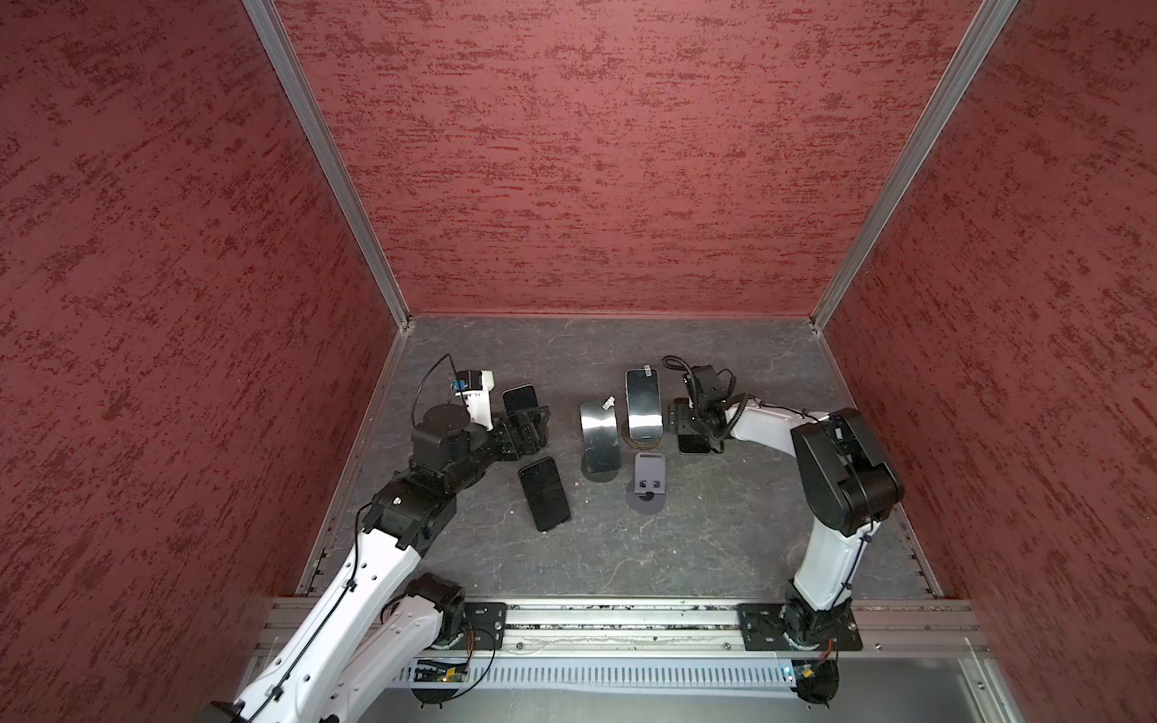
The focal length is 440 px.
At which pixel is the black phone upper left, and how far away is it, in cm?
(516, 401), 91.2 cm
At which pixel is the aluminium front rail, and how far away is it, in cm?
(530, 625), 77.0 cm
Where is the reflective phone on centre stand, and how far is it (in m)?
(601, 461), 0.885 m
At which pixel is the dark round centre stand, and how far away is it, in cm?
(602, 477), 92.4 cm
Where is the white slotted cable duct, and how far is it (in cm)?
(447, 677), 72.8 cm
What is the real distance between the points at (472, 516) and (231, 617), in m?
0.389
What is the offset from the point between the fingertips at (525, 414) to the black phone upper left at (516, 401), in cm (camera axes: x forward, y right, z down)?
17.1, -4.5, -0.5
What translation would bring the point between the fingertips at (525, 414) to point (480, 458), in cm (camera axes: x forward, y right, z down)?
-12.8, -4.4, 4.5
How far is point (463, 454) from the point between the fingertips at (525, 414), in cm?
18.7
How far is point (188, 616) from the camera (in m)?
0.609
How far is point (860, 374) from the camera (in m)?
1.111
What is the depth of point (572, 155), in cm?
89.6
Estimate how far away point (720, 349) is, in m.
1.172
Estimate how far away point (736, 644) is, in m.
0.743
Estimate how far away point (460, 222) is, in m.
1.033
